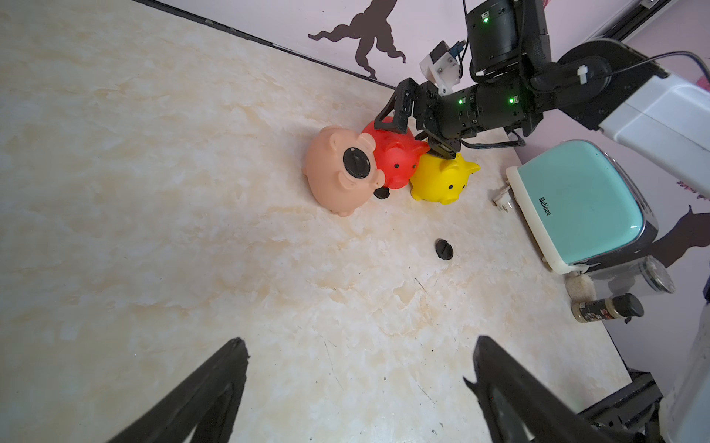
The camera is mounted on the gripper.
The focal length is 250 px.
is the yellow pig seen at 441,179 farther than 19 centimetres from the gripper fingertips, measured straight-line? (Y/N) Y
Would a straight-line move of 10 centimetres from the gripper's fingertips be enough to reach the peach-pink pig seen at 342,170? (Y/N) N
